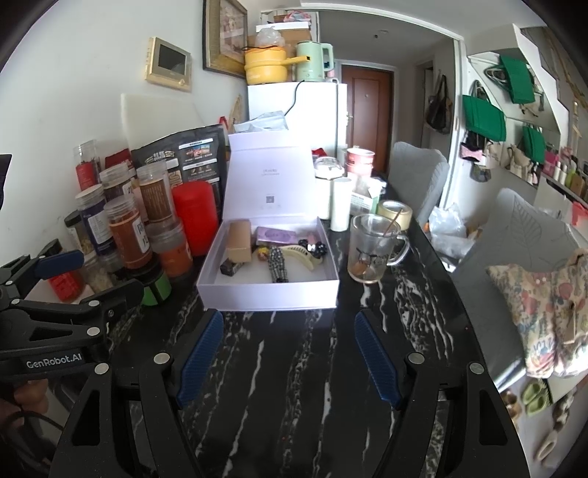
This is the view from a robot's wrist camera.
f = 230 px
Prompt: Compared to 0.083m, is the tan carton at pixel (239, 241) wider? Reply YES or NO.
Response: NO

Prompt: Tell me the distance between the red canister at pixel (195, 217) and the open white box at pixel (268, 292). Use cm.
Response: 22.8cm

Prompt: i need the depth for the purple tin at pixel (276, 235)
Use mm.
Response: 498mm

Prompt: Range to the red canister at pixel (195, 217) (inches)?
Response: 17.0in

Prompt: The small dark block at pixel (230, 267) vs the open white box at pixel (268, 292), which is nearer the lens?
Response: the open white box

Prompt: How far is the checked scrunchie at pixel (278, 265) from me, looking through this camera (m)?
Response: 0.420m

